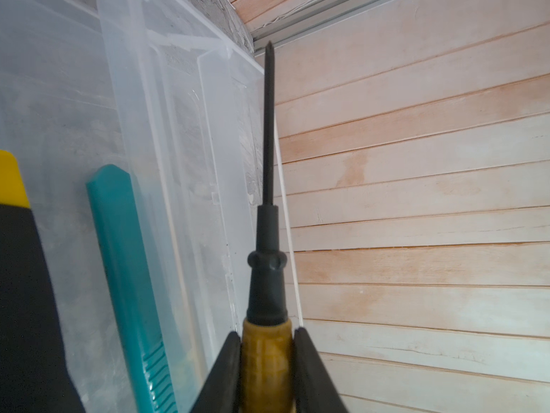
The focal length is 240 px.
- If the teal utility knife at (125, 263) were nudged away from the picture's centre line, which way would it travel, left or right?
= left
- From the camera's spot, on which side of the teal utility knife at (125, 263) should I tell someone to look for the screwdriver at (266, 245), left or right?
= right
